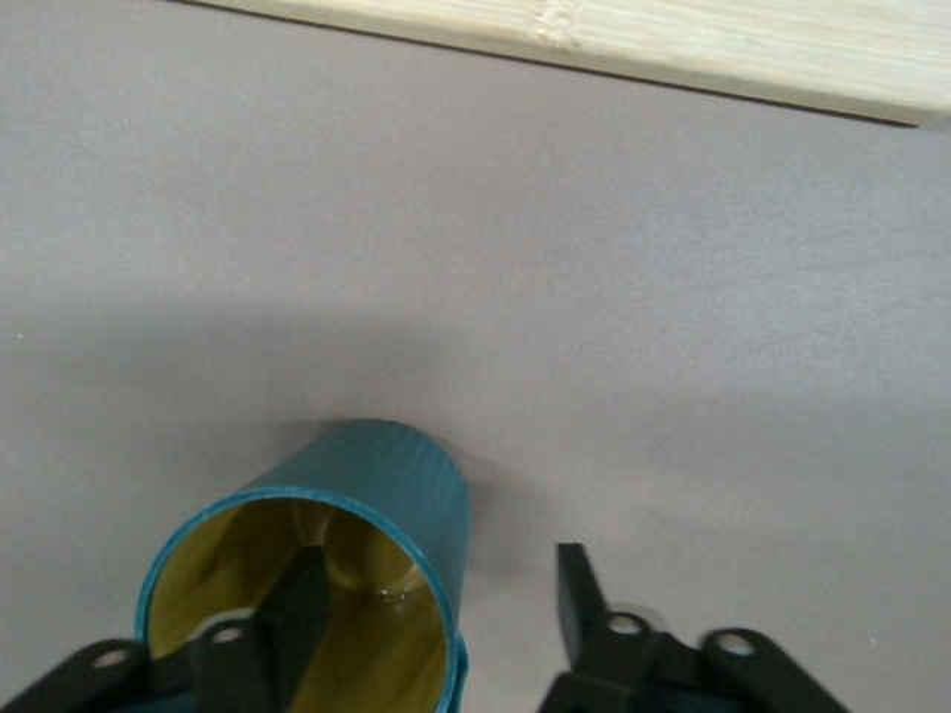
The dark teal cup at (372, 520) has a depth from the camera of 137 mm.
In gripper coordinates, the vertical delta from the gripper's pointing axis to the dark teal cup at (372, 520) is 24 mm up.
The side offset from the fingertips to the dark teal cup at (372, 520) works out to 15 mm to the left.
